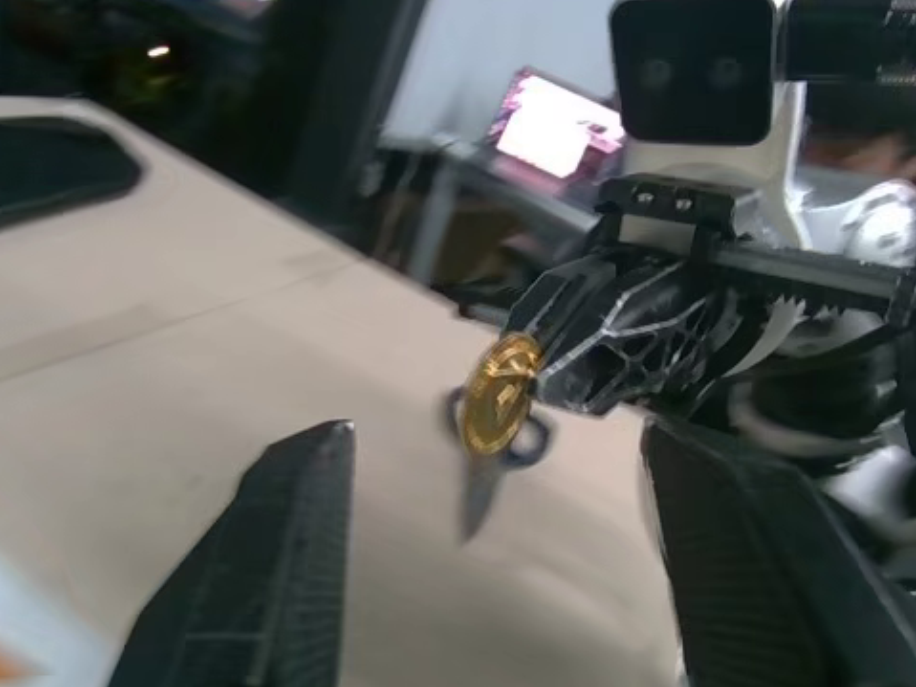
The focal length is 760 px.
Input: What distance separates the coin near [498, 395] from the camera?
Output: It's about 4.7 inches away.
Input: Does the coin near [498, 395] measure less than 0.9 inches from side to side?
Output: yes
